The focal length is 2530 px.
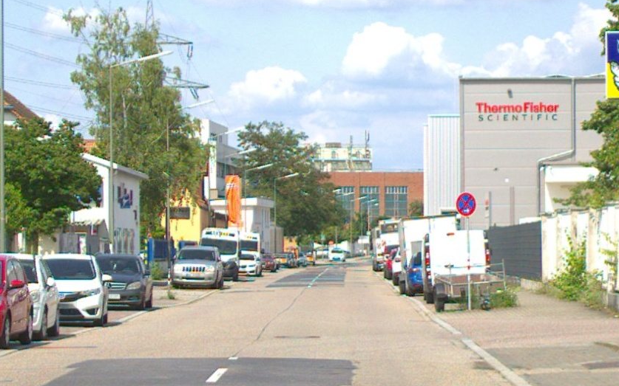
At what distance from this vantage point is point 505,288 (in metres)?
61.1

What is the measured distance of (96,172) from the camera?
79.1 metres

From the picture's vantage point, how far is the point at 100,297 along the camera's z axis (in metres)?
52.5

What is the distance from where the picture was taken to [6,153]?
79.3 metres

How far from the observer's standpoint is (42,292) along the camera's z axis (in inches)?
1589
